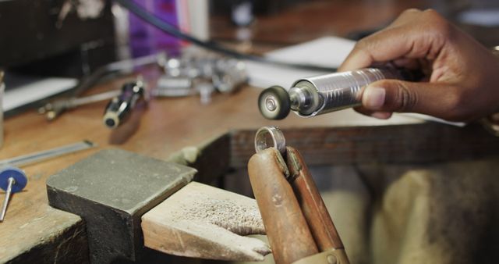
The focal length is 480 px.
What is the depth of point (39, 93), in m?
0.741
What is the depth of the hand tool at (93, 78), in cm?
78.8
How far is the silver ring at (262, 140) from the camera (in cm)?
36.8
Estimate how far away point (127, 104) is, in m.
0.569
